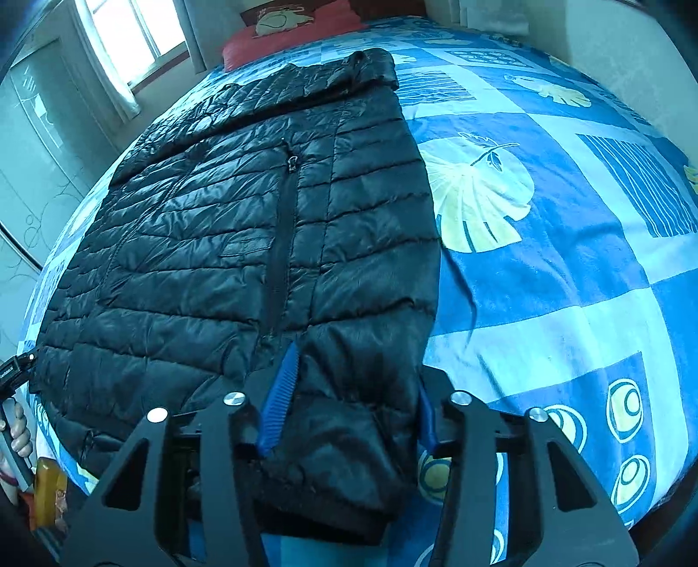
Input: How far back is the surface at (376, 131) relative to the surface at (532, 233), as seen by the camera?
Output: 2.7 in.
Input: how much further is the surface at (295, 287) than the surface at (518, 380) from the cam
Output: 1.6 in.
Input: How much is the distance from the surface at (452, 495) to the surface at (295, 287)?
Output: 4.9 in.
